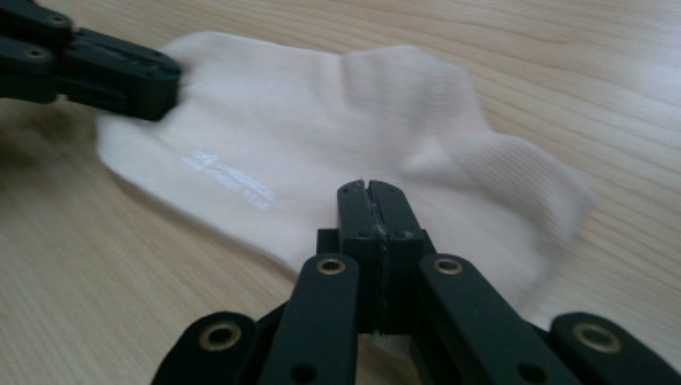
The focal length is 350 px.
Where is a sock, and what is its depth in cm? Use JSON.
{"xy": [322, 113], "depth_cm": 13.6}
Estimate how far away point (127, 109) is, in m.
0.153
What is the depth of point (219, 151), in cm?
13.4
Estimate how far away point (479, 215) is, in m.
0.111
